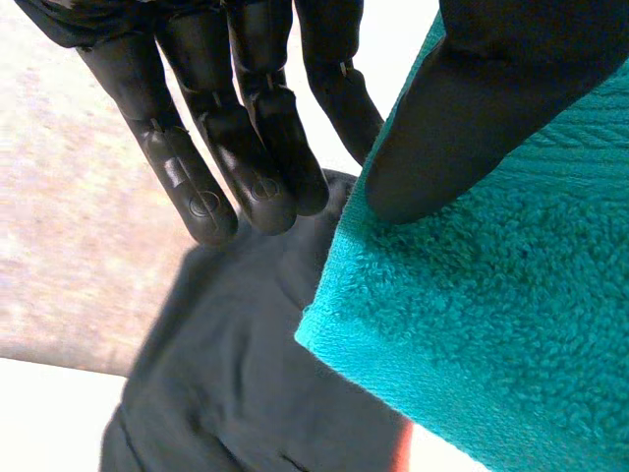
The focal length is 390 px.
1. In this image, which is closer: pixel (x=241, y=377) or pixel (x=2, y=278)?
Pixel (x=241, y=377)
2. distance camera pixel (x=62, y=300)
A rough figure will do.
About 0.50 metres
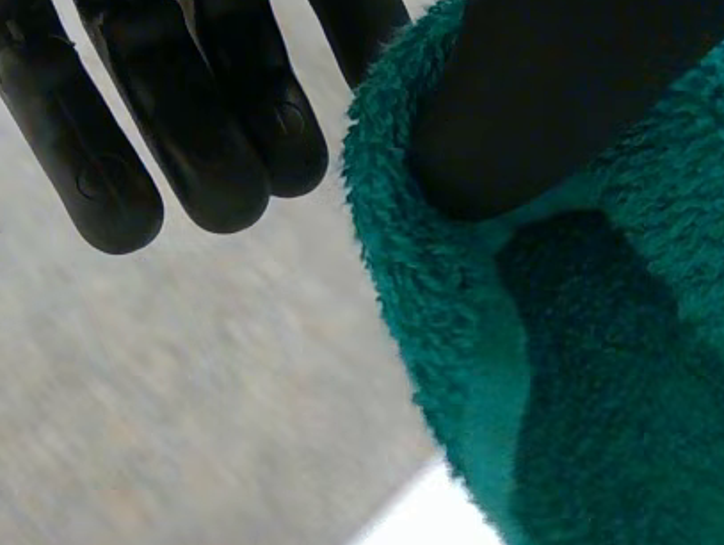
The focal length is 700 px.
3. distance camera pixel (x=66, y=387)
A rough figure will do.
About 0.52 metres
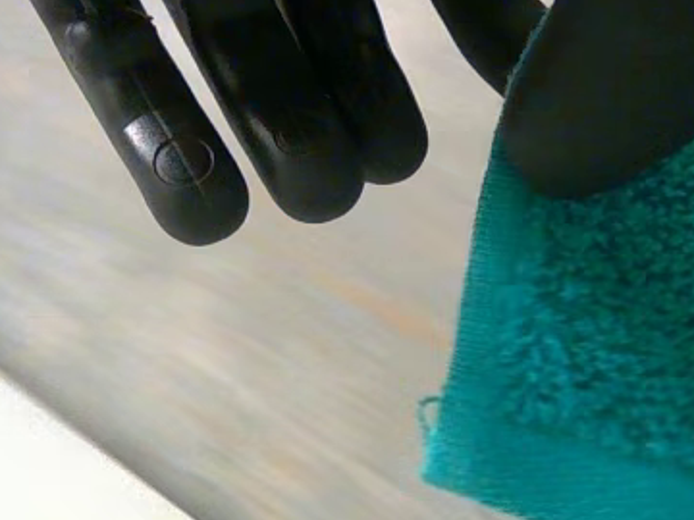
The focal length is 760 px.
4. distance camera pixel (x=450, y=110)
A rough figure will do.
About 0.55 metres
